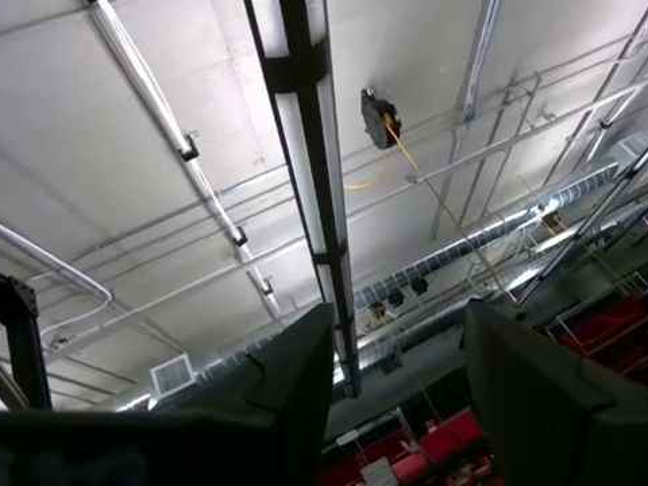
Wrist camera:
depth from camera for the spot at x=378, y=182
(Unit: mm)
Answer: approx. 3500 millimetres
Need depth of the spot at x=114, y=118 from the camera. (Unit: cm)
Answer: approx. 211.8 centimetres
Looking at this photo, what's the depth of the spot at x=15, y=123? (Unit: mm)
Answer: approx. 1942 millimetres
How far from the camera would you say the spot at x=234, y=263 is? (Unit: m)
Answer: approx. 3.513 metres
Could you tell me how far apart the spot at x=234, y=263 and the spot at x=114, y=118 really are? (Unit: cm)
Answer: approx. 160.8 centimetres
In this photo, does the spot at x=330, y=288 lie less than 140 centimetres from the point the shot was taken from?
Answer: no
